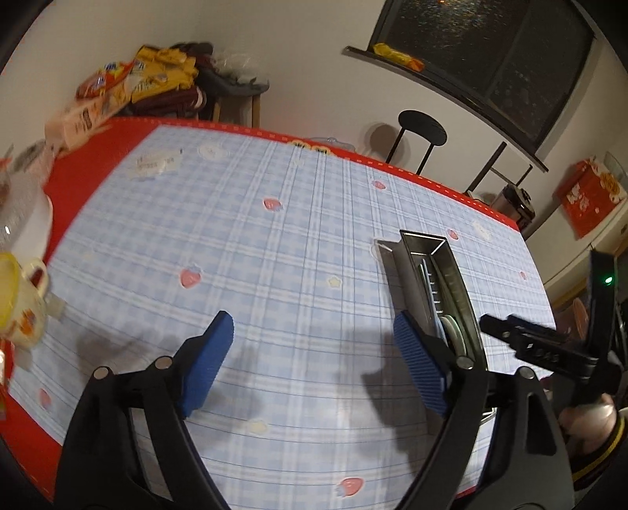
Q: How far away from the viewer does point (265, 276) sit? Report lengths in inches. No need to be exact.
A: 11 inches
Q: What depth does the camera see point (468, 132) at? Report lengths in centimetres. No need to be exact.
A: 103 centimetres
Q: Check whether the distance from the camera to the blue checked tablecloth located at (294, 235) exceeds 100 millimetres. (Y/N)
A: Y
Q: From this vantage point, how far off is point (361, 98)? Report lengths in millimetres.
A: 988 millimetres
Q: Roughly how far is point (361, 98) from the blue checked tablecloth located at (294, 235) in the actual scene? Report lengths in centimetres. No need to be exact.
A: 101 centimetres
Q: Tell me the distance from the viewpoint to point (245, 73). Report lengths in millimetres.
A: 720 millimetres
